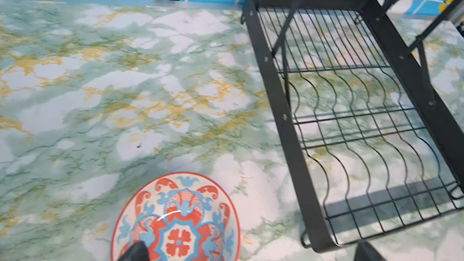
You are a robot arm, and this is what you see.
- Along the viewing direction, how far away is the red-blue floral bowl at (185, 231)?
(a) 599 mm
(b) 320 mm
- b
- how far sideways is the red-blue floral bowl at (185, 231) from the tool tip
(a) 69 mm to the left
(b) 69 mm to the right
- a
